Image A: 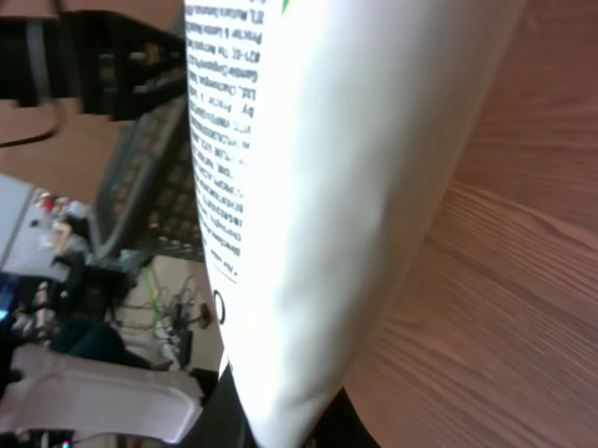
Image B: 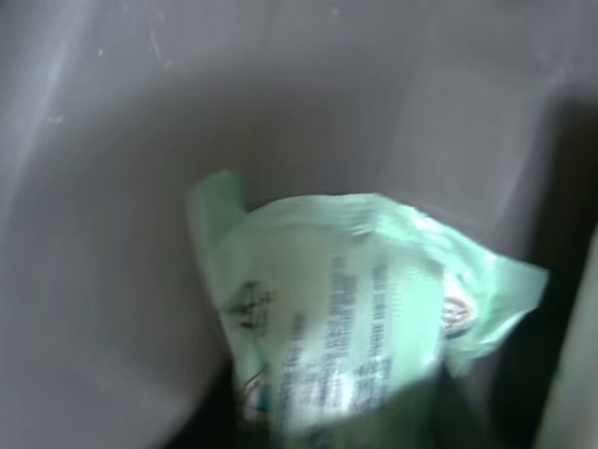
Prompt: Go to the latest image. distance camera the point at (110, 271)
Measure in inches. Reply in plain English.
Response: 4.5in from the camera.

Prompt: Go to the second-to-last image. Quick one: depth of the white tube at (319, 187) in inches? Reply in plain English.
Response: Roughly 2.4in.

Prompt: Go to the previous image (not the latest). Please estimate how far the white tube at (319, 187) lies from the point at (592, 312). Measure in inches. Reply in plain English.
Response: Close to 15.2in.

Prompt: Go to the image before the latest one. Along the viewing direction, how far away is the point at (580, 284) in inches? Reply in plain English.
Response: 14.3in from the camera.

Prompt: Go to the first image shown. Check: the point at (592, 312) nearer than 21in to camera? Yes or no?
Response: yes

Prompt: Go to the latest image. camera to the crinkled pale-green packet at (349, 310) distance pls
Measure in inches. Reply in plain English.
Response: Somewhere near 2.6in.

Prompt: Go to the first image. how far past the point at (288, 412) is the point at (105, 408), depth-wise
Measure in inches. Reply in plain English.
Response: Close to 12.9in.

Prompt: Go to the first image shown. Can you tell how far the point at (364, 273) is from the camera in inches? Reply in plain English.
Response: The point at (364, 273) sits about 2.5in away.

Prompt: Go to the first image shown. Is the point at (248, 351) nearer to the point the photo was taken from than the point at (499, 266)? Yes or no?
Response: yes

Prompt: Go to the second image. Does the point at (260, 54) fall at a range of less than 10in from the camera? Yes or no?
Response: yes

